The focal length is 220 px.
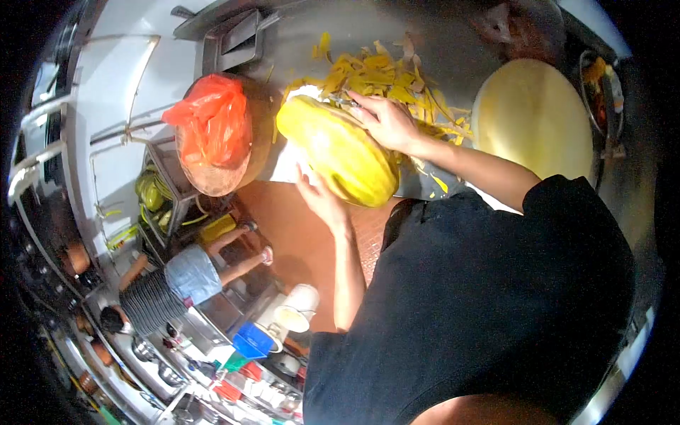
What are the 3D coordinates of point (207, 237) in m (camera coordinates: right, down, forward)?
(-1.244, 0.248, 1.784)

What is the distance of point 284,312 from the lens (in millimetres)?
1717

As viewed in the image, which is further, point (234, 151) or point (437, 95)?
point (234, 151)

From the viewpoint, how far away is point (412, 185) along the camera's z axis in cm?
55.0

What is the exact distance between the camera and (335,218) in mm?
413

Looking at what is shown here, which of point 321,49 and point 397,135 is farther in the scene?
point 321,49

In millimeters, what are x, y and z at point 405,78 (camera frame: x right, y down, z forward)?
(161, -324, 443)

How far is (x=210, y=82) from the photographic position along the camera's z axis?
42.4 cm

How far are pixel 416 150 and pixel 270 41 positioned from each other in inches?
22.59

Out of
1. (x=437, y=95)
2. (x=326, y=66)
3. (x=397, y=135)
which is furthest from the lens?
(x=326, y=66)

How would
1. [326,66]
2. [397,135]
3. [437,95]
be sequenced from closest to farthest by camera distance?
[397,135], [437,95], [326,66]

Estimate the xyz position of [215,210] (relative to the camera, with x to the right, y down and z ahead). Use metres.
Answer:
(-1.114, -0.007, 1.744)

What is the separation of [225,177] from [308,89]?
0.357 meters

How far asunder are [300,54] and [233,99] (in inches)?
9.66

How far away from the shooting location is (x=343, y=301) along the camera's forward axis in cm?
42.5

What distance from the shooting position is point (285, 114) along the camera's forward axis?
437 millimetres

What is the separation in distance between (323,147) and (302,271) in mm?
1646

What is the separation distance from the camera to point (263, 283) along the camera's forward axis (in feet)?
6.887

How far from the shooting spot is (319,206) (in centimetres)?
41.4

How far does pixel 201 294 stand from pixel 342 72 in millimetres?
1448

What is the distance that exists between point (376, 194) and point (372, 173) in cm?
4.6

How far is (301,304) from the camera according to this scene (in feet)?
5.558
